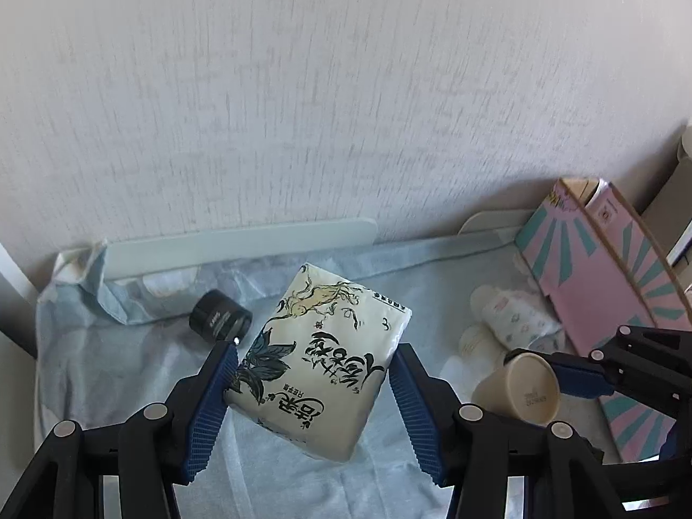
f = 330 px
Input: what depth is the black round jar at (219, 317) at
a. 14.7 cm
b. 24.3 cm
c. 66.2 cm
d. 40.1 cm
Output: b
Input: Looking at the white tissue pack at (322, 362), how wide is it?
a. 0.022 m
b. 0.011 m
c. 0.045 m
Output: c
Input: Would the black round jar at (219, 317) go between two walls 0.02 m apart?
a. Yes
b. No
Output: b
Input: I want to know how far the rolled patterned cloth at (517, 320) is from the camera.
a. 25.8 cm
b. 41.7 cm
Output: a
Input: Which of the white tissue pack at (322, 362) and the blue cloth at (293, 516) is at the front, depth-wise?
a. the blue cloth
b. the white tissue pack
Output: b
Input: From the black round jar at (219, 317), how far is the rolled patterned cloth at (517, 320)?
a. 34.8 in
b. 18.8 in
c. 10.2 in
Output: c
